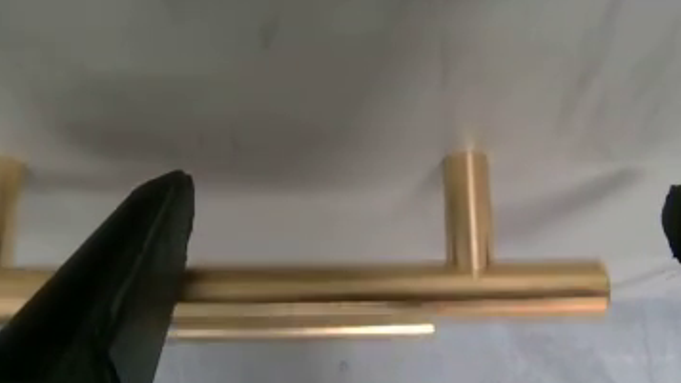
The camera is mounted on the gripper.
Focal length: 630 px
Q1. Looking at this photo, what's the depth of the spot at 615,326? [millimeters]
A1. Somewhere near 492 millimeters.

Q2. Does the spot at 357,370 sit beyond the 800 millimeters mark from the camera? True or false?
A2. False

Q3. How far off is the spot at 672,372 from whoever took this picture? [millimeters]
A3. The spot at 672,372 sits about 484 millimeters away.

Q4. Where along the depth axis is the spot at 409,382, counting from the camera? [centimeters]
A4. About 48.2 centimeters from the camera.

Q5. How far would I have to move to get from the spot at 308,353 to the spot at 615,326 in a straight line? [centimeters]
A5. Just about 25.1 centimeters.

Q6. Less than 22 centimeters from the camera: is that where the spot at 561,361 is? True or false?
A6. False

